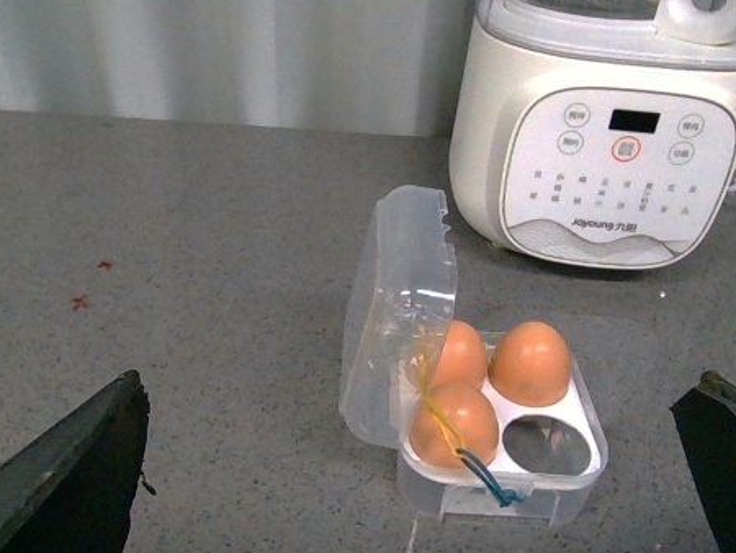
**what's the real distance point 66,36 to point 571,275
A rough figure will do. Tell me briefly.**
Point 66,36 and point 571,275 sit about 56 centimetres from each other.

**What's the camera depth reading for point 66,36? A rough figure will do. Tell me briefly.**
From the lens, point 66,36 is about 67 centimetres away.

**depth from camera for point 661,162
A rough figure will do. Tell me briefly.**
Point 661,162 is at a depth of 43 centimetres.

